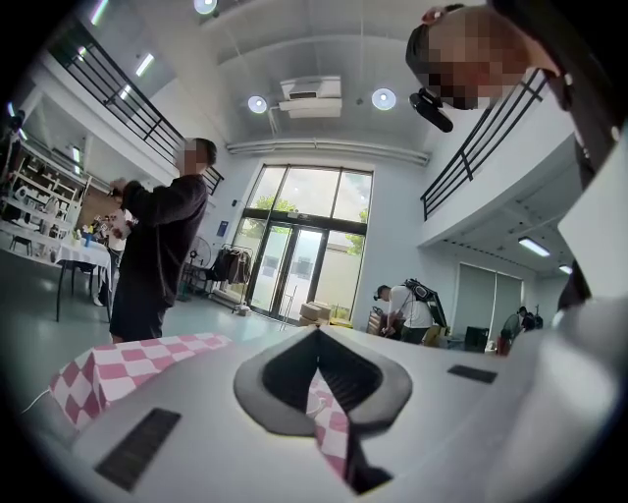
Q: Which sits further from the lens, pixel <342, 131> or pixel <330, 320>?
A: Pixel <342, 131>, by depth.
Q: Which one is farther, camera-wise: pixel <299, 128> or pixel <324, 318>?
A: That would be pixel <299, 128>.
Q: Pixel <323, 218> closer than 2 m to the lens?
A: No.
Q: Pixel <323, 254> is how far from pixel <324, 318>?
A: About 1.45 m, straight-line.
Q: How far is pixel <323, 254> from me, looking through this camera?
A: The depth is 3.48 m.
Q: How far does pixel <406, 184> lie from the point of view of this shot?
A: Its depth is about 3.27 m.
